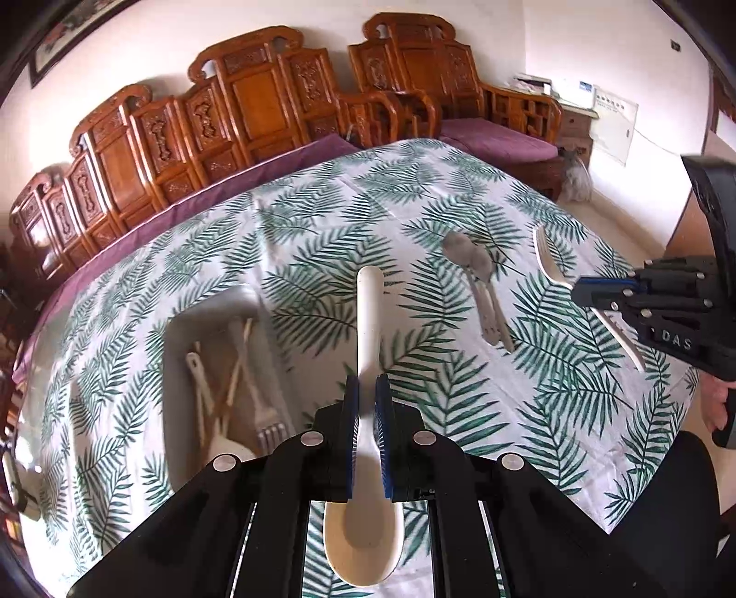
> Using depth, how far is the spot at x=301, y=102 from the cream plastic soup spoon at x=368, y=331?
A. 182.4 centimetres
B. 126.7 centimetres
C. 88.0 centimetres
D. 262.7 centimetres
B. 126.7 centimetres
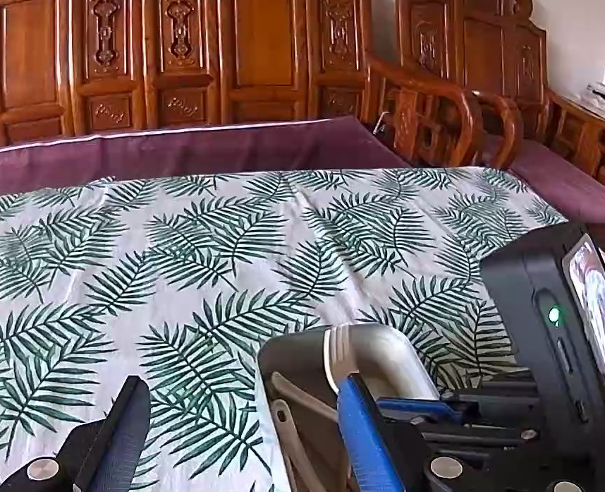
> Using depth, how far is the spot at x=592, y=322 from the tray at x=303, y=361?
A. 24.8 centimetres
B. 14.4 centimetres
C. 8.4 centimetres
A. 24.8 centimetres
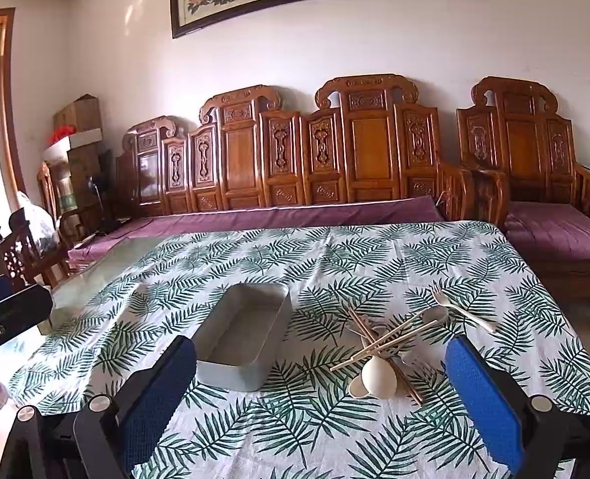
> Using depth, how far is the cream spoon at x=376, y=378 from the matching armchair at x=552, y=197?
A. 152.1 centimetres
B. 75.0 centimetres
A. 152.1 centimetres
